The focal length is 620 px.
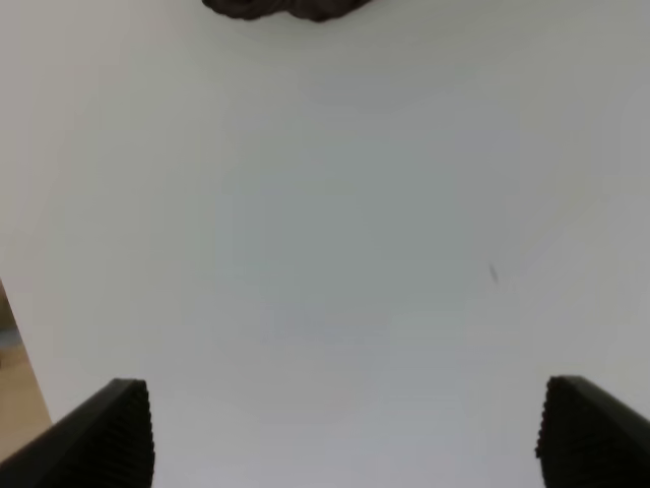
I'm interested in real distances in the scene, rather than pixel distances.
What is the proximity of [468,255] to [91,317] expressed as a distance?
10.83 inches

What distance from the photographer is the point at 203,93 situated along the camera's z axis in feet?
1.41

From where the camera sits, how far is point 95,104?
0.46m

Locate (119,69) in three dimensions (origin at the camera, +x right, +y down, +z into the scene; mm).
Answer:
(-148, -123, 449)

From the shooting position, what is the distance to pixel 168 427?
443 millimetres

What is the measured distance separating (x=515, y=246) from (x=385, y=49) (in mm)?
148

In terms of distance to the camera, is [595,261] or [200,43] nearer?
[595,261]

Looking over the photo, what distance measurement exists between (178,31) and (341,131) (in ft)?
0.46

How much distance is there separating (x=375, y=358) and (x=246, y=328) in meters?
0.09

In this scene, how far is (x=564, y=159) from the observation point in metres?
0.37

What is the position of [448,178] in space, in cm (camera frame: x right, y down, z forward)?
(7.7, -3.9, 38.6)

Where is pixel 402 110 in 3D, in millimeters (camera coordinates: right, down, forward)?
(49, -83, 393)

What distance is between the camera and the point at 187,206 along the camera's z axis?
1.430ft

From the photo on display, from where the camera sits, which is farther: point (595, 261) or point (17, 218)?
point (17, 218)

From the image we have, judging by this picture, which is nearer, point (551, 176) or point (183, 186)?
point (551, 176)

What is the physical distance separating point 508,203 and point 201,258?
209mm

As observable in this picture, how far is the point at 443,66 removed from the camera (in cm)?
38.6

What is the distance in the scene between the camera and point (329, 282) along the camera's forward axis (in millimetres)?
408

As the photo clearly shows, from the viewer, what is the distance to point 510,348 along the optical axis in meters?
0.38

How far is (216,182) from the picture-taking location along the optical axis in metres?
0.43
